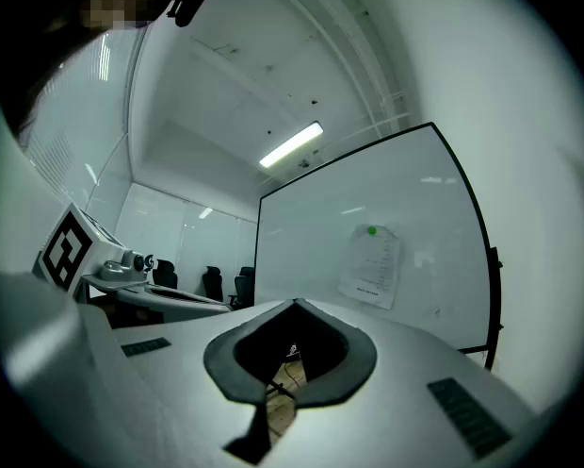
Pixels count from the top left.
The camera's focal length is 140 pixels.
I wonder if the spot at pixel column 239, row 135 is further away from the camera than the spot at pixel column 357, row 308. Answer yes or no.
Yes.
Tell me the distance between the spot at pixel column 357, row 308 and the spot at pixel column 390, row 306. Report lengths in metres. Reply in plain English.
Straight-line distance, the spot at pixel column 357, row 308 to the spot at pixel column 390, row 306: 0.12 m.
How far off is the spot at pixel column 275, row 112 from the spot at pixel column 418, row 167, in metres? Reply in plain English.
Straight-line distance, the spot at pixel column 418, row 167 to the spot at pixel column 275, row 112: 2.53 m.
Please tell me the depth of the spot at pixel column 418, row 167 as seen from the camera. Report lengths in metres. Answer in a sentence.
The spot at pixel column 418, row 167 lies at roughly 0.42 m from the camera.
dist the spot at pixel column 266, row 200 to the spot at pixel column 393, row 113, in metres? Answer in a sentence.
Going straight from the spot at pixel column 266, row 200 to the spot at pixel column 393, row 113 covers 2.30 m.
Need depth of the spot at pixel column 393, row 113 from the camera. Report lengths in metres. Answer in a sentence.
The z-distance from the camera to the spot at pixel column 393, row 113 is 1.43 m.
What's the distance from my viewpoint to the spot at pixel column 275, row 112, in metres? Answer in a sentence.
The z-distance from the camera to the spot at pixel column 275, row 112 is 1.99 m.
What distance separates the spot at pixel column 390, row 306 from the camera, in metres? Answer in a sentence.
Measured from the camera, the spot at pixel column 390, row 306 is 0.41 m away.
